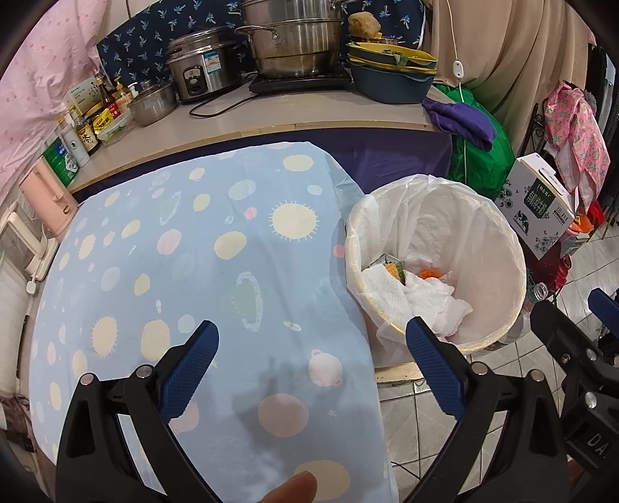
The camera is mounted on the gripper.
point (245,157) camera distance:
41.9cm
estimated 3D distance, point (204,134) to point (486,144):
64.2cm
point (467,192) camera range:
28.7cm
d_depth(point (204,134), point (471,321)):
15.3cm
point (445,163) depth value:
60.3cm
